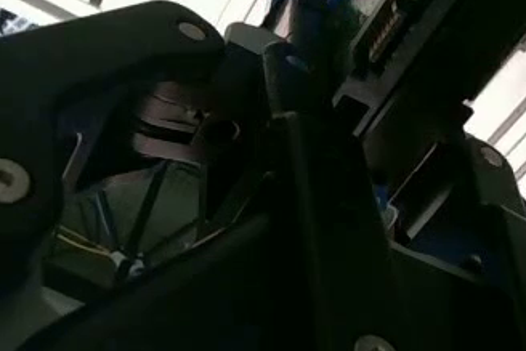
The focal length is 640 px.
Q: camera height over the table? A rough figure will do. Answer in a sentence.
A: The camera is 0.42 m above the table.
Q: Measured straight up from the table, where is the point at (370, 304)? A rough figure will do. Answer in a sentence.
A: The point at (370, 304) is 0.37 m above the table.
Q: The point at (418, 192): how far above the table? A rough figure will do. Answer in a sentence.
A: Relative to the table, the height of the point at (418, 192) is 0.32 m.
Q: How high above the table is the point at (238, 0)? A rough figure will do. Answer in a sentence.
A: Measured up from the table, the point at (238, 0) is at 0.00 m.
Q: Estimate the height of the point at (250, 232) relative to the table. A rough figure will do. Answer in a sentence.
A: Relative to the table, the height of the point at (250, 232) is 0.36 m.
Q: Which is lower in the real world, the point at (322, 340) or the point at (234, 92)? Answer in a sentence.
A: Of the point at (322, 340) and the point at (234, 92), the point at (234, 92) is lower.
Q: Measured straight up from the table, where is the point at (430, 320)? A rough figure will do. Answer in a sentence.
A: The point at (430, 320) is 0.37 m above the table.
